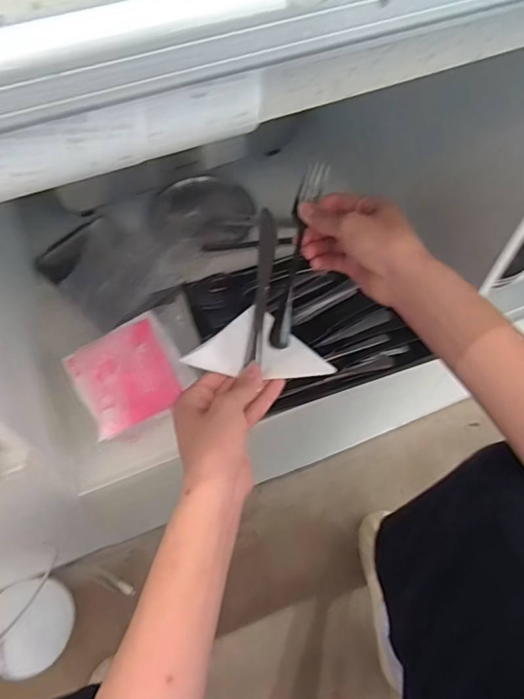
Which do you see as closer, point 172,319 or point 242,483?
point 242,483

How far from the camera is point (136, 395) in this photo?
0.512 m

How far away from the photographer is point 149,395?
51.1 centimetres

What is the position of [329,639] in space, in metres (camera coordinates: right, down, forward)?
(0.108, 0.466, 0.760)

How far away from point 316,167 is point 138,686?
449mm

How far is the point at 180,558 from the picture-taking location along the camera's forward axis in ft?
1.139

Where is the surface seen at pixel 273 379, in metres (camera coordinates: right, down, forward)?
(0.011, 0.030, 0.466)

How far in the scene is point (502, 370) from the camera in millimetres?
366

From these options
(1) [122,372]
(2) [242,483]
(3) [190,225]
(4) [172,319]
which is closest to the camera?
(2) [242,483]

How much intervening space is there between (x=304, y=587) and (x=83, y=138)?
2.674 feet

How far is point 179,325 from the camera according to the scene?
597 millimetres

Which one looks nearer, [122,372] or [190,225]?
[122,372]

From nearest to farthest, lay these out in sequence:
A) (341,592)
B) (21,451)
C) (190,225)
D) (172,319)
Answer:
(21,451) → (172,319) → (190,225) → (341,592)

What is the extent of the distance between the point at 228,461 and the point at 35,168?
0.849 feet

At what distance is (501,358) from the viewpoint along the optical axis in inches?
14.59

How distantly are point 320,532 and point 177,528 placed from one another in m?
0.561

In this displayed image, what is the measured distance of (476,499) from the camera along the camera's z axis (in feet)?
1.369

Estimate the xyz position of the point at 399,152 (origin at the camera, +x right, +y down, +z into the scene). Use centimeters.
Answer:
(19.0, -27.2, 65.2)

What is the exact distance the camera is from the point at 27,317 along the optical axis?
60.8cm

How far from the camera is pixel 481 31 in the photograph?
0.225m

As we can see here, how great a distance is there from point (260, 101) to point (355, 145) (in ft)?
1.838

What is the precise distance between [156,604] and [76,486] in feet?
0.878

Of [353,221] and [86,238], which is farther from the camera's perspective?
[86,238]
